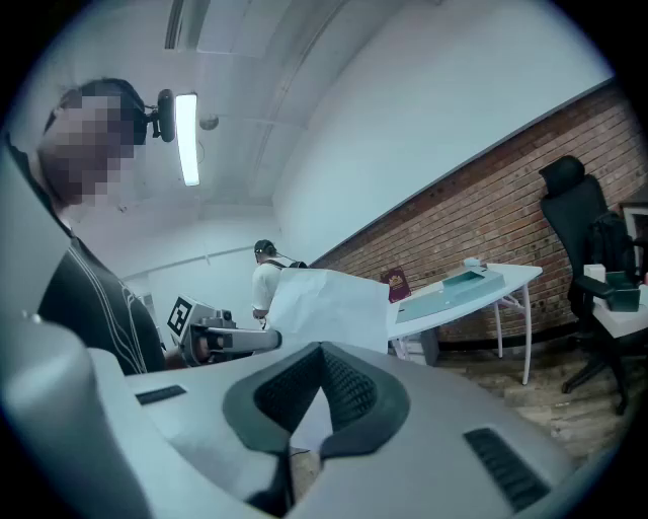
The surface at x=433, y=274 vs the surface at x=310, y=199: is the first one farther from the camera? No.
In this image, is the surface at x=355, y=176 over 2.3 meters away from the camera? No.
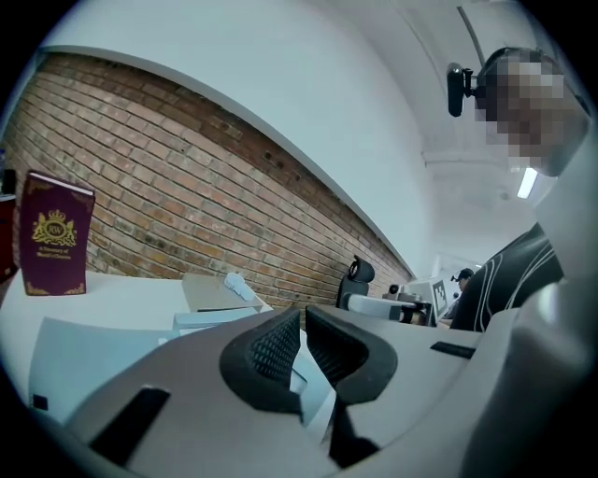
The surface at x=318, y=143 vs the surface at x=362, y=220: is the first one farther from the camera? No.
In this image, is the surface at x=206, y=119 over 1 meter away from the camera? No.
